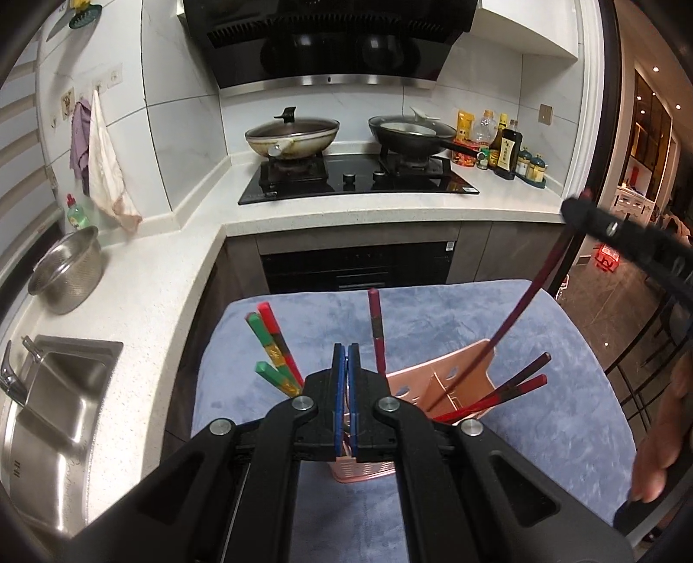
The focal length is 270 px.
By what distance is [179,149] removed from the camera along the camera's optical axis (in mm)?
600

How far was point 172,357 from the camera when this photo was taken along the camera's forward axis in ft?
1.150

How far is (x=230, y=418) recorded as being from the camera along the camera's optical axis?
1.041ft

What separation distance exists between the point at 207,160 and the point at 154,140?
362 mm

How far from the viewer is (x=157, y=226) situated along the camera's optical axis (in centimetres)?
59.6

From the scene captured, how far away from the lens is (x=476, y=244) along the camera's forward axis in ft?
2.613

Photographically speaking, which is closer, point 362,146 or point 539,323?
point 539,323

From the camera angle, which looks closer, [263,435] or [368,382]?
[263,435]

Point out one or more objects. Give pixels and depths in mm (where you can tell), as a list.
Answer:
- steel bowl (65, 273)
- sink (52, 416)
- pink slotted utensil holder (442, 381): 257 mm
- white counter (143, 303): 415 mm
- blue-cloth table (542, 390)

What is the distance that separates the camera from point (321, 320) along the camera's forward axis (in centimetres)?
46.2

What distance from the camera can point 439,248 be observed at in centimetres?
79.3

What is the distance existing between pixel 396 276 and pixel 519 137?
802 mm

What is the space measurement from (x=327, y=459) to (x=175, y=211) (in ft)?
2.439

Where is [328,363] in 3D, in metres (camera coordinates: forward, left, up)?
(0.394, 0.028, -0.125)

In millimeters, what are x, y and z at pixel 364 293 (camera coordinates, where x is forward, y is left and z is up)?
(513, -35, -23)

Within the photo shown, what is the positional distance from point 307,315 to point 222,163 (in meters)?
0.842

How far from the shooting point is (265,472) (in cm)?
4.9

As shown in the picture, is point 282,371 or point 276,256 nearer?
point 282,371
